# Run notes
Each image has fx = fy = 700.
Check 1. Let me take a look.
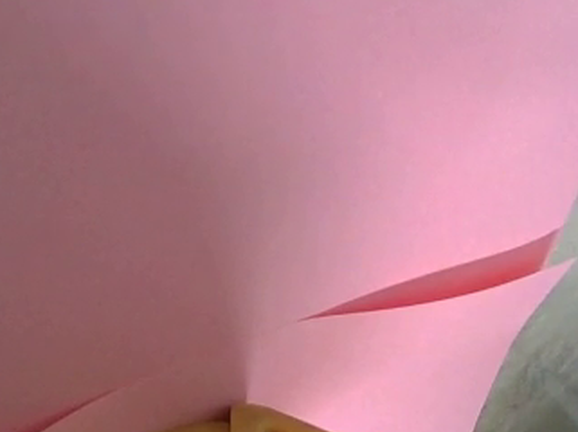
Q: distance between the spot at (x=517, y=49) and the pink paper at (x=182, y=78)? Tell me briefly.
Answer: Around 48 mm.
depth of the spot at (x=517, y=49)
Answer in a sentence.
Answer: The camera is 90 mm from the spot at (x=517, y=49).
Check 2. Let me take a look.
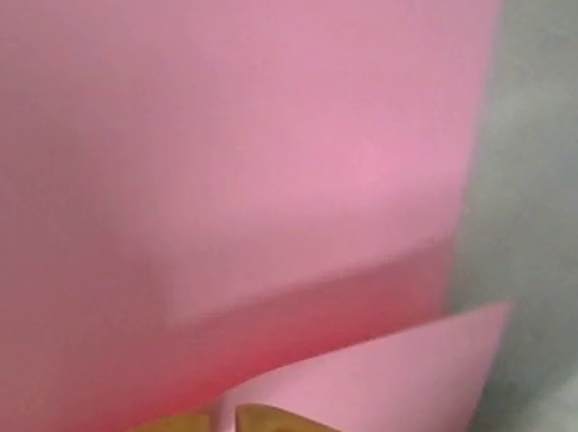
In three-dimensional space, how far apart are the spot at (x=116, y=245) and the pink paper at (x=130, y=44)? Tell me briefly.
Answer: ~25 mm
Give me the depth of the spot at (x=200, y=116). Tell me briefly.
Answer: 88 mm from the camera.
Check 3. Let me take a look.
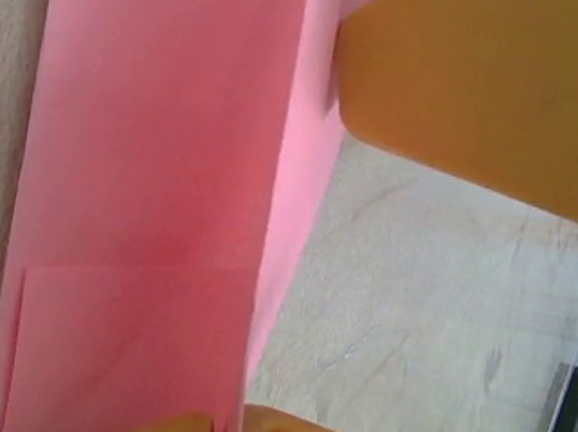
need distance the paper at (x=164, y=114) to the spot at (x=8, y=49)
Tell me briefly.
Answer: Close to 26 mm.
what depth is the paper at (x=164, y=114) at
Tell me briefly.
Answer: Estimated at 95 mm.
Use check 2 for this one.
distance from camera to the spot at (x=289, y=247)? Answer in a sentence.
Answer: It's 108 mm away.
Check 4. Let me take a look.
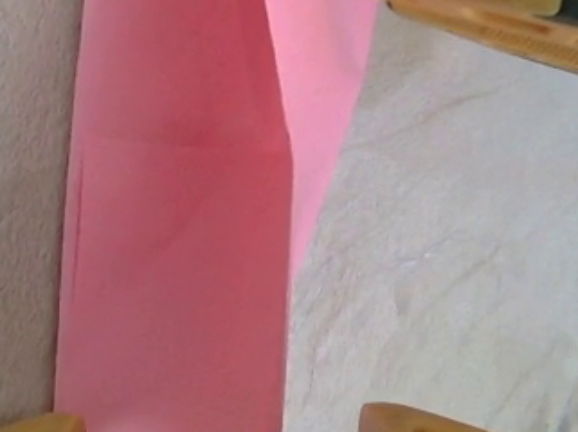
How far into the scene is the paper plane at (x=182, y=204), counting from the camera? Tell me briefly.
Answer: Depth: 110 mm.
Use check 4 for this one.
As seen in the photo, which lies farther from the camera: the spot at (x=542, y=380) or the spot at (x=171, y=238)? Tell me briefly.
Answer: The spot at (x=542, y=380), I'd say.
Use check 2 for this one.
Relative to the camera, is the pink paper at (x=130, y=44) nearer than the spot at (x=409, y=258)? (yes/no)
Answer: Yes.
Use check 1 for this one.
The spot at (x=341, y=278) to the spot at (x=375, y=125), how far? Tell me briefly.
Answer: Somewhere around 22 mm.
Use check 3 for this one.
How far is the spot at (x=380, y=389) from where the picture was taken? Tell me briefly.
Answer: Approximately 184 mm.
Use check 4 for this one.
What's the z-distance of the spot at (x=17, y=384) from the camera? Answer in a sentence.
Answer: Its depth is about 92 mm.
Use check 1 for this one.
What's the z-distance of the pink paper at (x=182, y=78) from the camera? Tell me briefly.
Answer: Around 62 mm.
